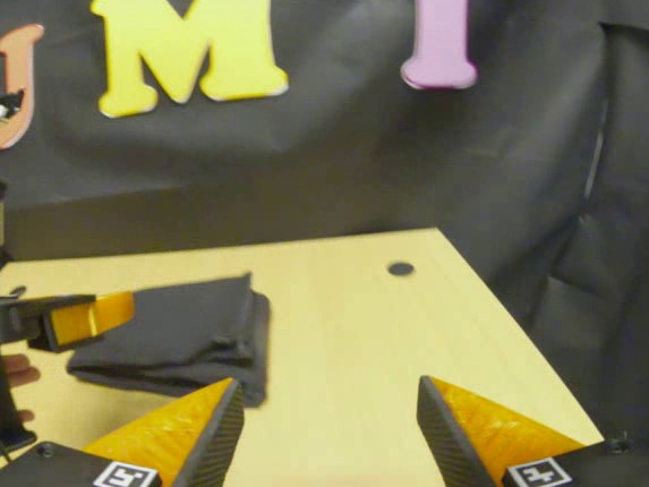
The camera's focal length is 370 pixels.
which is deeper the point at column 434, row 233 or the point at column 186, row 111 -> The point at column 434, row 233
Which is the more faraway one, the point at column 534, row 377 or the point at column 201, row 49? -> The point at column 201, row 49
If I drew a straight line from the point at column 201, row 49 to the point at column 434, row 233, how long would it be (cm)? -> 66.7cm
